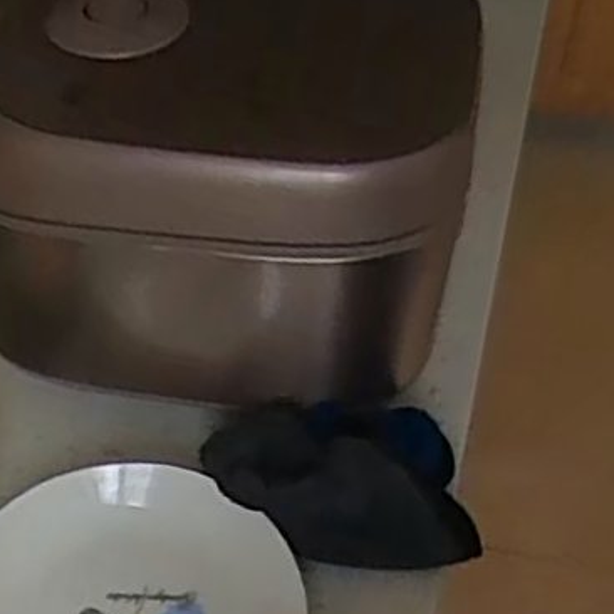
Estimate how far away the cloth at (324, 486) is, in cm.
57.0
